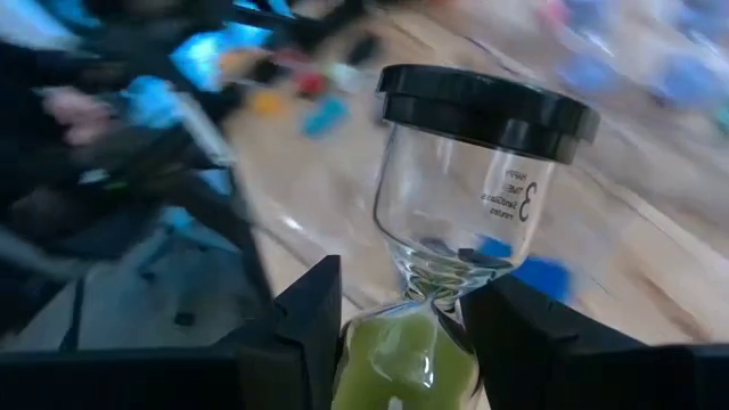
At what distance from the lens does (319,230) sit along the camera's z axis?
1.305 ft

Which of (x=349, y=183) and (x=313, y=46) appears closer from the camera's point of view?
(x=349, y=183)

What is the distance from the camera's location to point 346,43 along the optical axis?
57.6cm

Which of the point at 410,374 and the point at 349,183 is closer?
the point at 410,374

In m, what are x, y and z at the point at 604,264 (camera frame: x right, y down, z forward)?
(0.172, 0.044, 0.271)

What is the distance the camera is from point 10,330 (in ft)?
5.459

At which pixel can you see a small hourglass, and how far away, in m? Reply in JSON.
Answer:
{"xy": [461, 183], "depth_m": 0.069}

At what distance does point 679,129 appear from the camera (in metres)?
0.300

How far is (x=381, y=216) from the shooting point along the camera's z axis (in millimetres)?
83

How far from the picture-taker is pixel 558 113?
0.207 ft

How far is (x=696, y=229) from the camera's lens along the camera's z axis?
0.850 ft

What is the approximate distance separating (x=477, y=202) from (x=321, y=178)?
380mm

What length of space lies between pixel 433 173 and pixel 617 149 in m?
0.317

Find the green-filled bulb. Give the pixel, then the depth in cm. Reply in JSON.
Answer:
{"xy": [399, 343], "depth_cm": 7.8}

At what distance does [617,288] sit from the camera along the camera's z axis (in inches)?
10.22

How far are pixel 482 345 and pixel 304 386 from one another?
44 millimetres

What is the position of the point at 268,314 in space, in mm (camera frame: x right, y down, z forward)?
(-19, 20, 69)

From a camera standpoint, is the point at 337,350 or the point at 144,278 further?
the point at 144,278
